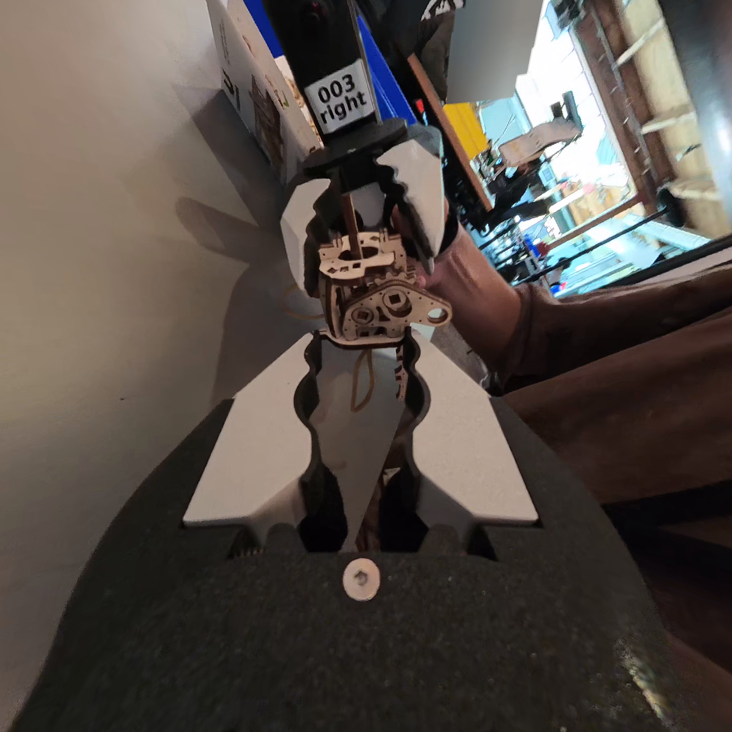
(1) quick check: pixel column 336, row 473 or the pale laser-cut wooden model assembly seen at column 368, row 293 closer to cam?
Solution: the pale laser-cut wooden model assembly seen at column 368, row 293
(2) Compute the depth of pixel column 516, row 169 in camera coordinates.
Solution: 241.0 cm
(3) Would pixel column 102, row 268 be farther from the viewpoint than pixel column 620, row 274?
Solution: no
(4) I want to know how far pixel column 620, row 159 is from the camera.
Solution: 479.6 cm
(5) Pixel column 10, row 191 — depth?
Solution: 14.1 cm
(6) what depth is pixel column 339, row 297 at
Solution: 12.7 cm
